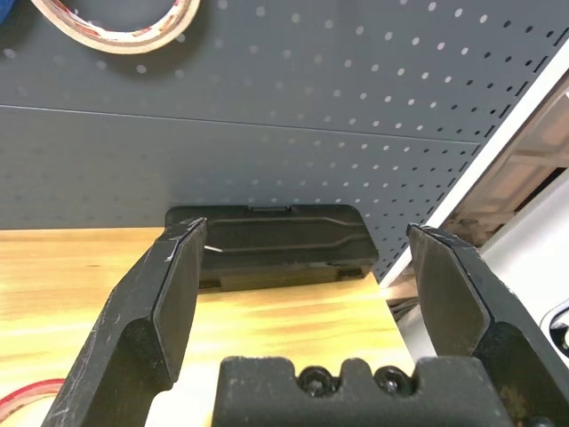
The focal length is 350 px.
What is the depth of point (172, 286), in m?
0.087
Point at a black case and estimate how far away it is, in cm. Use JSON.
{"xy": [297, 244], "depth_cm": 33.1}
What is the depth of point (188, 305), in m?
0.100
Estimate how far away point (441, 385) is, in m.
0.058
